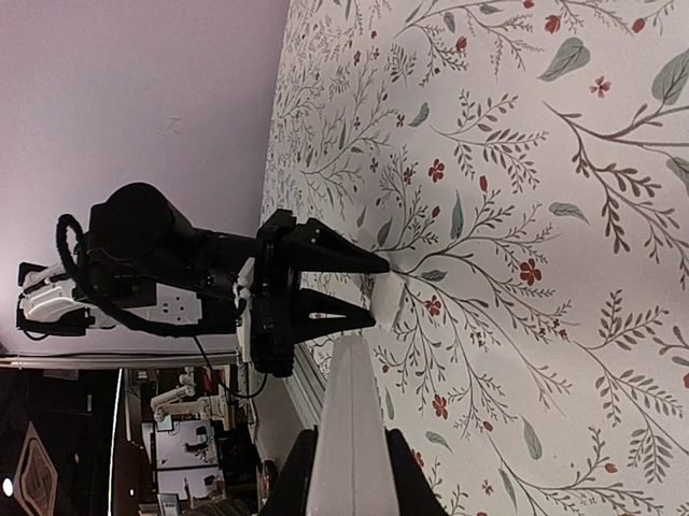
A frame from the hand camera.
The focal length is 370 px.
Input: At what distance from the camera does the point at 313,277 appear?
Output: 18.7 inches
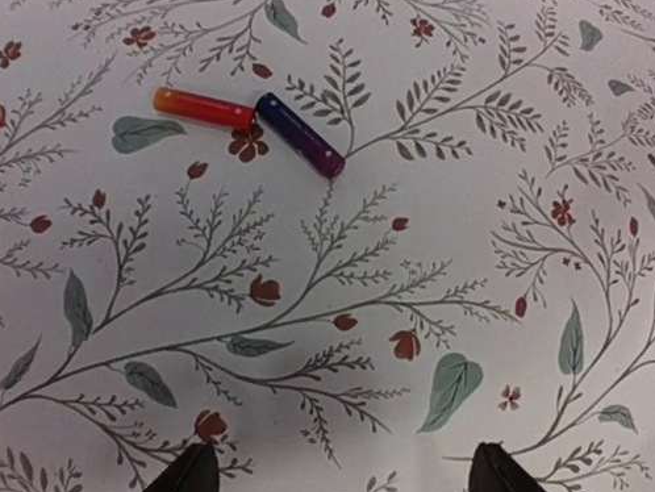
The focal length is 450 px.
Input: At what distance from the camera does the point at 436,401 appear?
Output: 6.2 inches
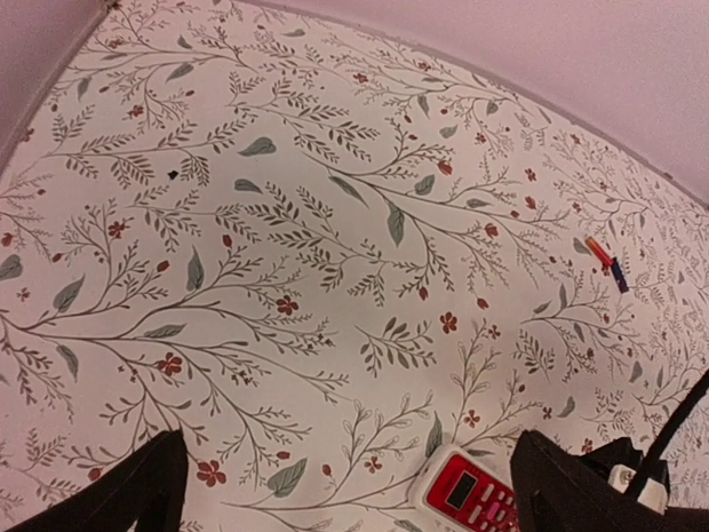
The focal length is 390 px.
Input: At what distance from the camera does the point at 236,372 appear?
Output: 9.6 inches
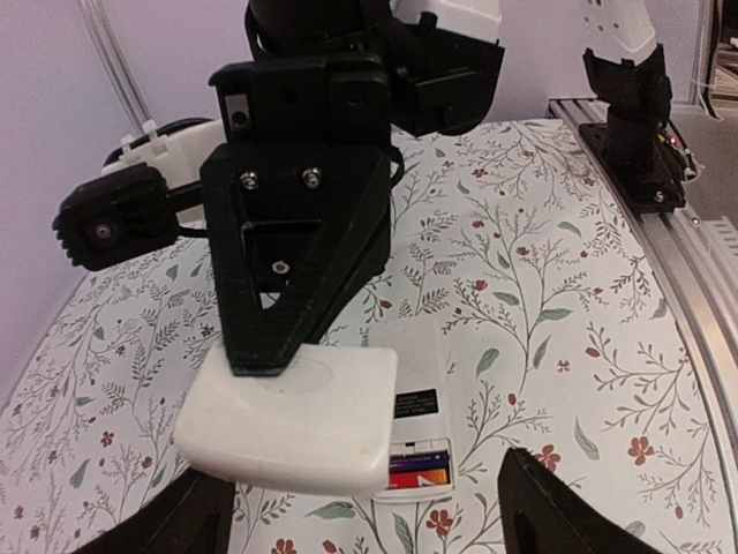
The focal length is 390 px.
Input: At what distance from the camera does the point at 564,536 appear?
Output: 2.3 inches
